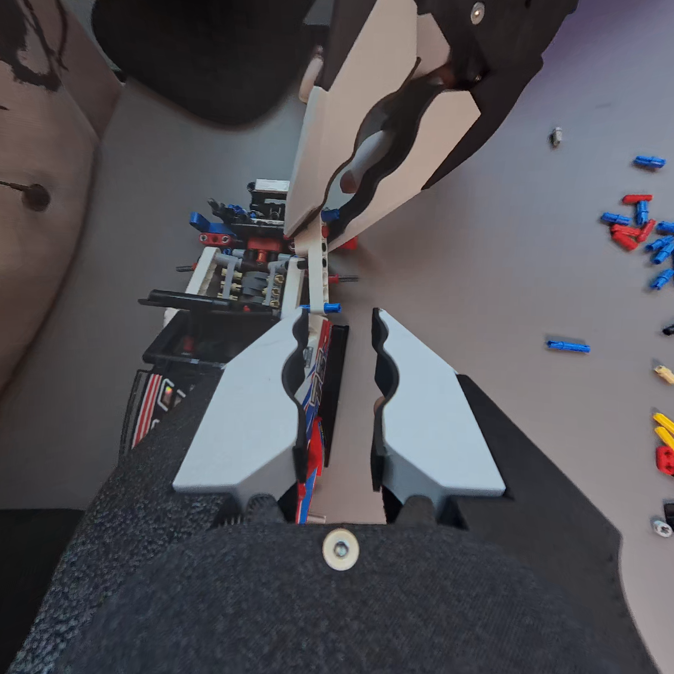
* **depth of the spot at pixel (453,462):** 6.7cm
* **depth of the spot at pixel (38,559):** 21.0cm
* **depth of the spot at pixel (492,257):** 20.6cm
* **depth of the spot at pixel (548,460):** 6.7cm
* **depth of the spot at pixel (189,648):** 4.0cm
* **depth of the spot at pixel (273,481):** 6.8cm
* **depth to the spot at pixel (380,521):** 20.0cm
